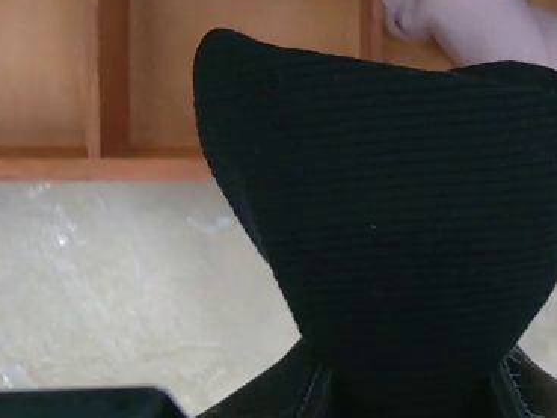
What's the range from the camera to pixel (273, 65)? 10.3 centimetres
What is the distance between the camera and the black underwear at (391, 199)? 9.6 centimetres
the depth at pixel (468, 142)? 9.4 centimetres
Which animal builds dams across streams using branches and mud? Beavers build dams from branches and mud.
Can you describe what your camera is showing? A dark, ribbed piece of fabric is held up close to the camera, with a wooden tray or box with dividers and part of a hand behind it, above a pale surface.
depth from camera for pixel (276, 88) 10.3 centimetres
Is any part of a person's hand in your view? Yes, at the top right.
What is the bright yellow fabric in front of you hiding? The fabric in front of me is very dark, almost black, not bright yellow, and it hides part of the wooden compartments and the pale surface.
